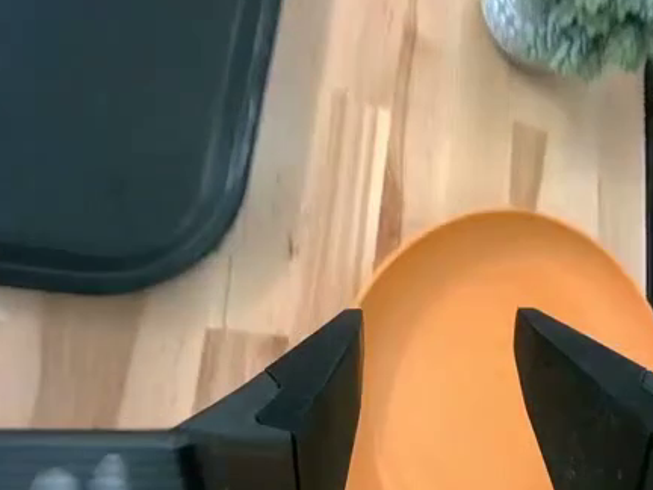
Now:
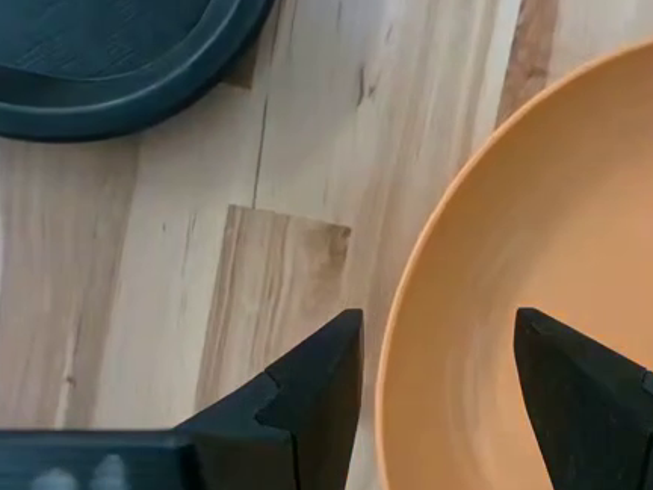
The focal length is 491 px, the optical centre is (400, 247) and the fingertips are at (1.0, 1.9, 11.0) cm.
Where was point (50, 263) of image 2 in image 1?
[75, 381]
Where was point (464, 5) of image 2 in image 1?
[350, 193]
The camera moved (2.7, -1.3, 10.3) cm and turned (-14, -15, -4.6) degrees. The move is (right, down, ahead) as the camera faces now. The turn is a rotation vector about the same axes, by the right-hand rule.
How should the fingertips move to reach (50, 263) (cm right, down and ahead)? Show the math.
In image 1: (75, 381)
Lens distortion: small
Without the rotation = (75, 381) rotated by (14, 15, 4.6) degrees = (238, 231)
Disparity in x = 238 - 50 = 188 px
Pixels from centre = 238 - 400 = -162 px
Depth = (focal length × move right - pixels from centre × move ahead) / disparity = (491 × 2.7 - (-162) × 10.3) / 188 = (1325.7 - (-1668.6)) / 188 = 2994.3 / 188 = 15.9 cm
Right of the camera ≈ -11.5 cm
Down from the camera ≈ 0.5 cm
From the fingertips = (right, down, depth) - fingertips = (-11.5, 0.5, 15.9) - (1.0, 1.9, 11.0) = (-12.5, -1.4, 4.9) cm
If I closed now, would that point be between the fingertips? no
